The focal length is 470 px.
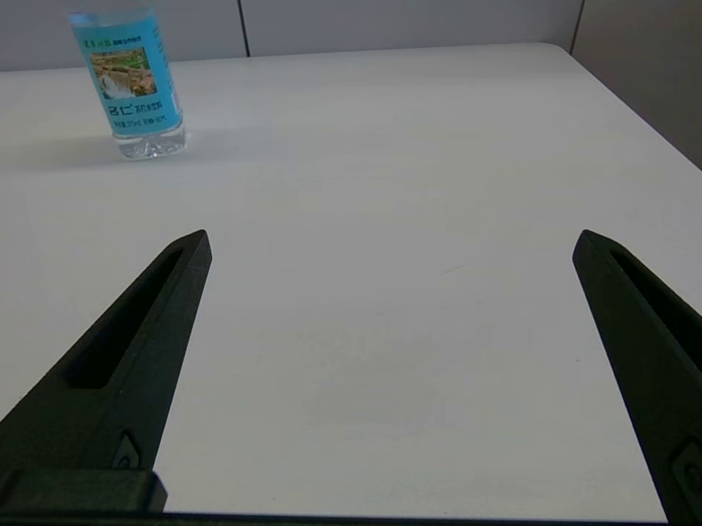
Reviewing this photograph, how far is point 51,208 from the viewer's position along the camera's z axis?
341 millimetres

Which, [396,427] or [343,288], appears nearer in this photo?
[396,427]

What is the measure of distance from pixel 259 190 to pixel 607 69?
18.77 inches

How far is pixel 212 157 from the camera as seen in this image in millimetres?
384

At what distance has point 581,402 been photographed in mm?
201

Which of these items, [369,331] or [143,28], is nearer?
[369,331]

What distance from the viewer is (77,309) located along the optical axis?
0.858ft

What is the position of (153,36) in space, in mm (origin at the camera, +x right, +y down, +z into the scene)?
(-144, -166, 342)

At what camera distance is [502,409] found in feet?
0.659

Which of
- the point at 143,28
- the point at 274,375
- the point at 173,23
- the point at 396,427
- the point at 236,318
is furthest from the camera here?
the point at 173,23

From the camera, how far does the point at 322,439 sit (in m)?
0.196

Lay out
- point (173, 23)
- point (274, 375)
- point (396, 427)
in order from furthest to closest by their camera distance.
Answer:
1. point (173, 23)
2. point (274, 375)
3. point (396, 427)

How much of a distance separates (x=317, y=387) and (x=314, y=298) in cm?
5.6

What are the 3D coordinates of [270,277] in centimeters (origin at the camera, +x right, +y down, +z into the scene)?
(-4.7, 0.8, 27.2)

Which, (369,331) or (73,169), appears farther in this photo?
(73,169)

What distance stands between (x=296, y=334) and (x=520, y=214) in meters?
0.164

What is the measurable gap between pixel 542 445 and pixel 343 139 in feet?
0.927

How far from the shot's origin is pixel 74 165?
38.9 centimetres

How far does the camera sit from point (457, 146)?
0.374 metres

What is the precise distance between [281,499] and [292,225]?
6.81 inches

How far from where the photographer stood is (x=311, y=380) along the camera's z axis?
21.9cm

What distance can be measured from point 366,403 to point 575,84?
0.398 m

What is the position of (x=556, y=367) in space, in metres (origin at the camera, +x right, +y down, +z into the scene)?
(0.093, 0.047, 0.215)
